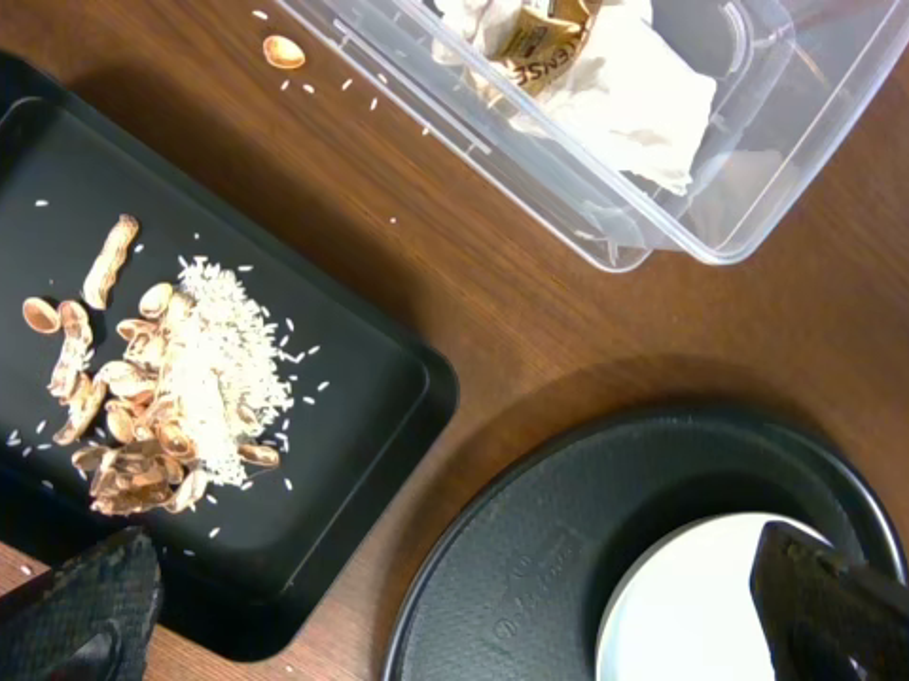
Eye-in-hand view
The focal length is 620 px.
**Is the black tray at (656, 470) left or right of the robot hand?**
Right.

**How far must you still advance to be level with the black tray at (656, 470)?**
About 23.8 cm.

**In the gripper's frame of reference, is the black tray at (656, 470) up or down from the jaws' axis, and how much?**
16.8 cm down.

